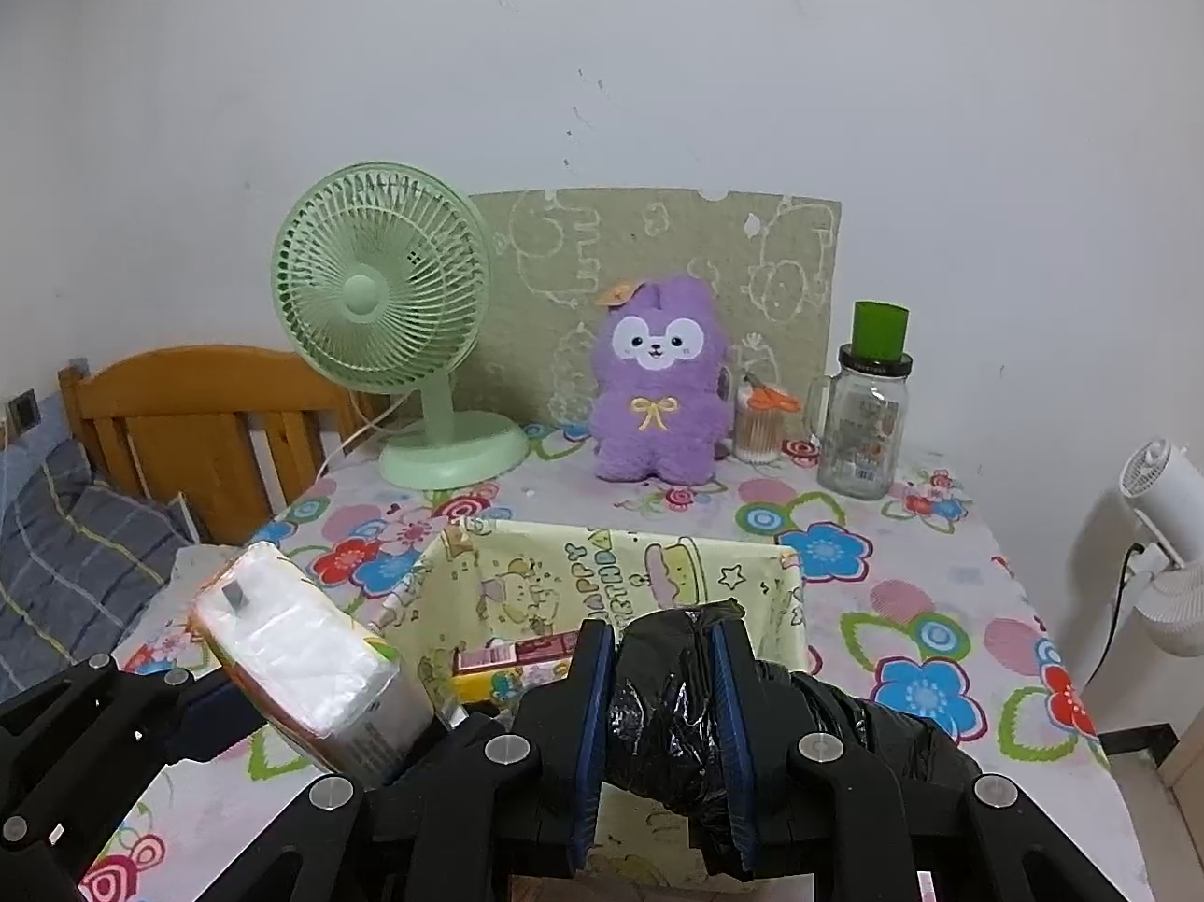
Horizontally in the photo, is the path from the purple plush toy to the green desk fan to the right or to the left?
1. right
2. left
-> 2
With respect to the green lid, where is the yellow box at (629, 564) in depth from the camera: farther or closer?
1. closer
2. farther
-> 1
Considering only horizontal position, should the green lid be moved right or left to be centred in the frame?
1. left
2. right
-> 1
